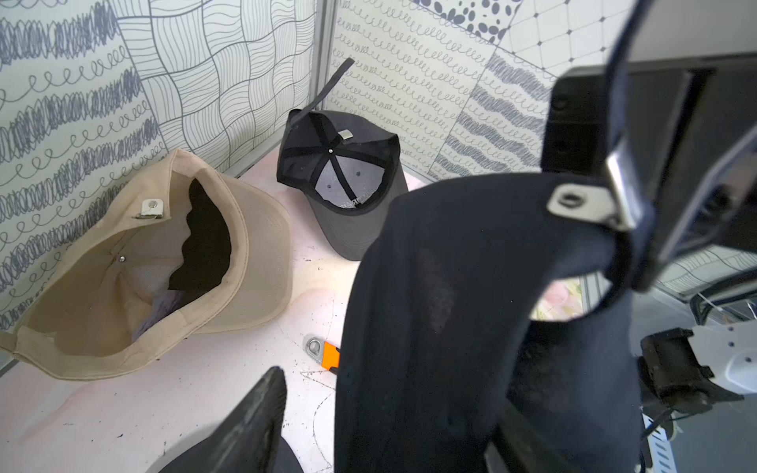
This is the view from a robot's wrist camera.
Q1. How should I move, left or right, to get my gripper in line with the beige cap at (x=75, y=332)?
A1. left

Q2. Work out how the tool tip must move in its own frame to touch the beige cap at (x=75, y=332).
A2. 28.6 centimeters left, 10.9 centimeters down, 12.3 centimeters forward

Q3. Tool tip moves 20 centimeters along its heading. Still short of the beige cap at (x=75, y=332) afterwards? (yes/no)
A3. no

